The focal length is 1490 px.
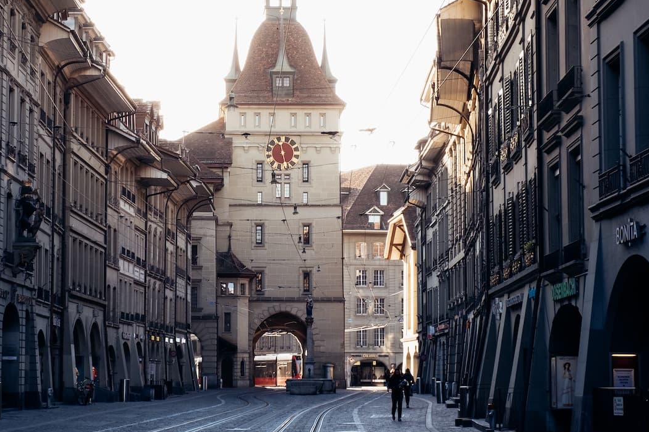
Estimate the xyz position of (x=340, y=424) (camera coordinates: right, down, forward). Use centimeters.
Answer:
(44, 567, 4059)

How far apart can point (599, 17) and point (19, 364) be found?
30.4 m

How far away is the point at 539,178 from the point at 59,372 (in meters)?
32.9

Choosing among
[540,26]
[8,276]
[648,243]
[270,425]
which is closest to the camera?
[648,243]

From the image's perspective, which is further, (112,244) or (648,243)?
(112,244)

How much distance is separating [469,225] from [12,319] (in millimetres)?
17119

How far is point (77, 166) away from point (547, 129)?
119 ft

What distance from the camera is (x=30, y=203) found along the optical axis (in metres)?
49.6

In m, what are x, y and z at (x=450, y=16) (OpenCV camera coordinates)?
(4.15, -6.59, 49.05)

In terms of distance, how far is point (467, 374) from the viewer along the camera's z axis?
52244 mm

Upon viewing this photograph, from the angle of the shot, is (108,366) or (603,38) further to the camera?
(108,366)

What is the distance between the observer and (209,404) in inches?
2535

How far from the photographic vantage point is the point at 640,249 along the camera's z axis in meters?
23.5

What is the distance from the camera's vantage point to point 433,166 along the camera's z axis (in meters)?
75.4

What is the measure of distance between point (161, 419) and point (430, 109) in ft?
74.9

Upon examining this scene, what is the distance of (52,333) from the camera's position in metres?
58.6

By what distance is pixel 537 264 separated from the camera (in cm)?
3265

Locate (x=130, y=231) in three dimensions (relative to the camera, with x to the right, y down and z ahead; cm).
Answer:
(-1037, 82, 7951)

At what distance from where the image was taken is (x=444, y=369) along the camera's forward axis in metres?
67.6

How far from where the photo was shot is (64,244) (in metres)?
60.1

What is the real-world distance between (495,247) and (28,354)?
18.0 m

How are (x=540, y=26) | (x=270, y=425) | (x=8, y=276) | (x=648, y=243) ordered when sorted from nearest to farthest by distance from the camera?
(x=648, y=243)
(x=540, y=26)
(x=270, y=425)
(x=8, y=276)

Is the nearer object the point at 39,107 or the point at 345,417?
the point at 345,417
